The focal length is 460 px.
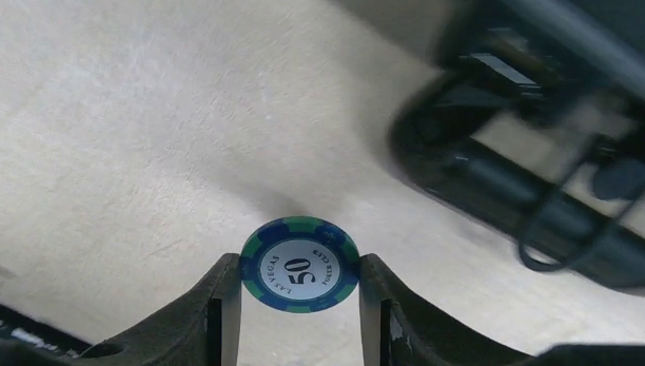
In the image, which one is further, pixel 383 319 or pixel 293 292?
pixel 293 292

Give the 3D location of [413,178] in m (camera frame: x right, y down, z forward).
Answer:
(0.030, -0.001, 0.155)

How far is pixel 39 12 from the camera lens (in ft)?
0.469

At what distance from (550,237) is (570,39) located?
0.077 meters

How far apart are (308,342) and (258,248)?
83 mm

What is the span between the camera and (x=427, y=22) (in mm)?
147

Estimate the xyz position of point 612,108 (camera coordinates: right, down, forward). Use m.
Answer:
(0.086, -0.022, 0.140)

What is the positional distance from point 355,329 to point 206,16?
0.141m

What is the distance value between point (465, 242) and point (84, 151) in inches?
5.85

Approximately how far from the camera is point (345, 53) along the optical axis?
0.495 feet

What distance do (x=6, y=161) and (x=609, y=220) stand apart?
212 millimetres

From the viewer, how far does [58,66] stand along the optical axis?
15.0 centimetres

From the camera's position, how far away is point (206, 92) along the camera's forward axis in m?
0.155

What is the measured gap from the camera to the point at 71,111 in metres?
0.157

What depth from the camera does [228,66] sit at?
0.152m

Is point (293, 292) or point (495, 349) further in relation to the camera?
point (293, 292)

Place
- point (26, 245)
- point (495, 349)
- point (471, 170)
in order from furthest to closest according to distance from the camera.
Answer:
point (26, 245)
point (471, 170)
point (495, 349)

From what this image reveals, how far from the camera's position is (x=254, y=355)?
0.209m

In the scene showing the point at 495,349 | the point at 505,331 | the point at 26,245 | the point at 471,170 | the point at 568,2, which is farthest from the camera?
the point at 505,331

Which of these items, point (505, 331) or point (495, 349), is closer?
point (495, 349)

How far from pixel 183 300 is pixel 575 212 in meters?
0.125

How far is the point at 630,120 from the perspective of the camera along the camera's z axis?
0.443 ft

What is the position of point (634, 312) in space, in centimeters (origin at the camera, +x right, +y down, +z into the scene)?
(13.8, 5.7, 20.1)
